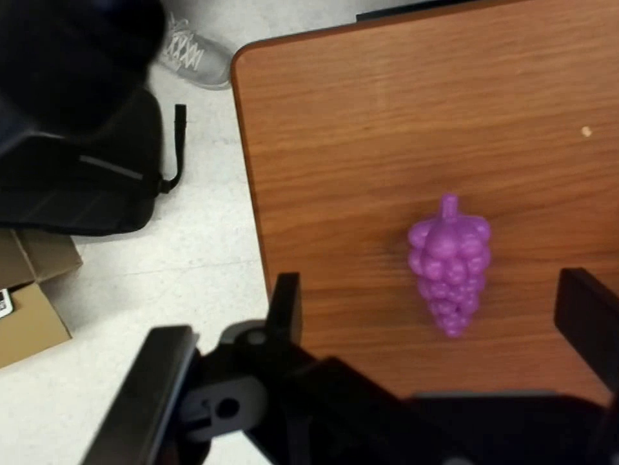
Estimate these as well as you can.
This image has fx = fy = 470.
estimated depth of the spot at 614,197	0.24 m
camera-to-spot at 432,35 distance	0.25 m
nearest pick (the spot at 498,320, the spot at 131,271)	the spot at 498,320
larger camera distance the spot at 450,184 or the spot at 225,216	the spot at 225,216
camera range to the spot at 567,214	0.25 m
